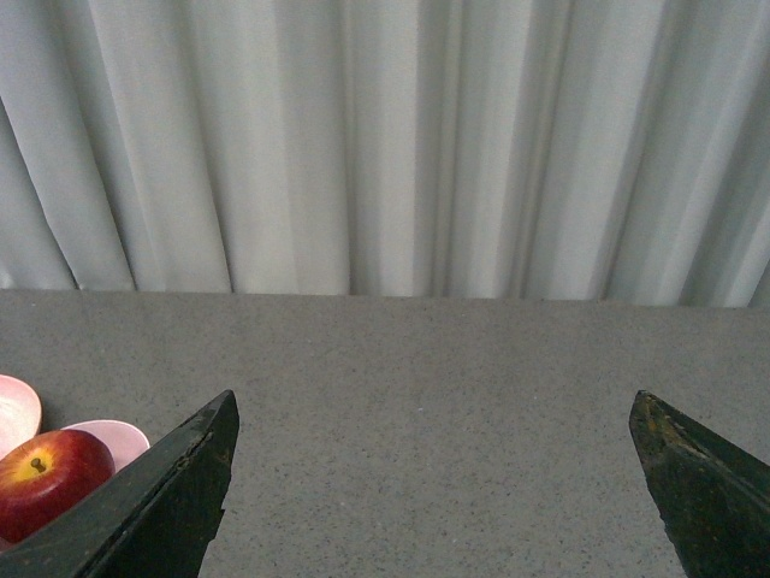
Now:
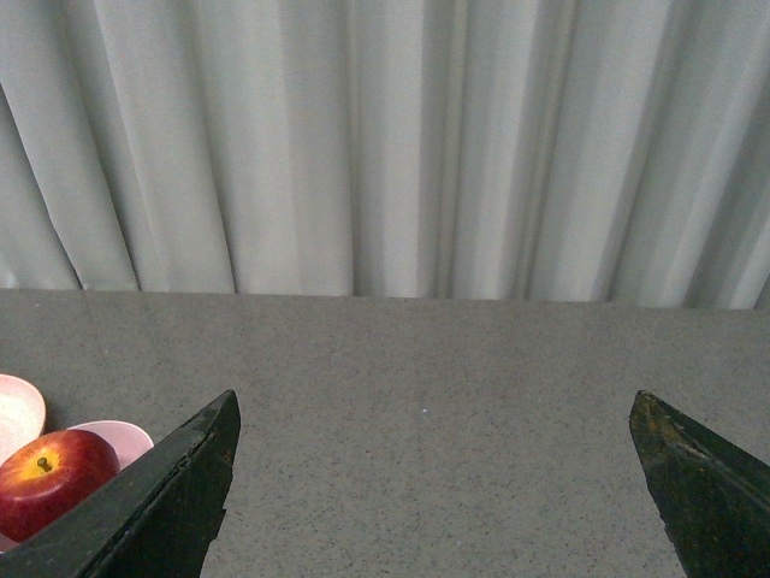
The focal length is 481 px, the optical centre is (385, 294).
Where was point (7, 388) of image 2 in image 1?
[3, 388]
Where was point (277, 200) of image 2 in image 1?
[273, 200]
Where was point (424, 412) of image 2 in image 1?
[420, 410]
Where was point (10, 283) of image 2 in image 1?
[5, 284]
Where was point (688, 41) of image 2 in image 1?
[682, 40]
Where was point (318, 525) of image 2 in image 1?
[313, 523]
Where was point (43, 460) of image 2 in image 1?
[37, 461]
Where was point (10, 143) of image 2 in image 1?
[5, 144]
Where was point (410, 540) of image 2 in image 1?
[406, 537]
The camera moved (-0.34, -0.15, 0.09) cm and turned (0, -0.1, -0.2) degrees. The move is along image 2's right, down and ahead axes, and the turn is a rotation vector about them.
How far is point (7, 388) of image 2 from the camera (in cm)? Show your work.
Match in image 1: (3, 388)
Lens distortion: small
Without the rotation = (3, 388) rotated by (0, 0.1, 0.2) degrees = (4, 387)
Shift in x = 4 - 7 = -3 px, too small to triangulate
Estimated depth: about 49.2 cm
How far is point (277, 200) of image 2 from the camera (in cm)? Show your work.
Match in image 1: (273, 200)
Lens distortion: small
Without the rotation = (273, 200) rotated by (0, 0.1, 0.2) degrees = (274, 200)
Shift in x = 274 - 277 = -3 px, too small to triangulate
Estimated depth: about 63.1 cm
